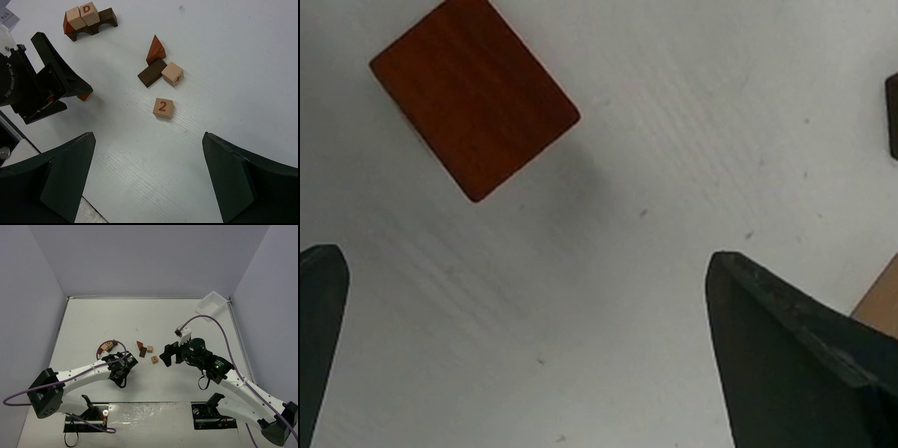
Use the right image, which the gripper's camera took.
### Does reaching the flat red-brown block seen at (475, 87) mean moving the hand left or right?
I'm going with left.

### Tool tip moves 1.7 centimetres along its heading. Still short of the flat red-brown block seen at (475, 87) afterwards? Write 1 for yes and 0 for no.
1

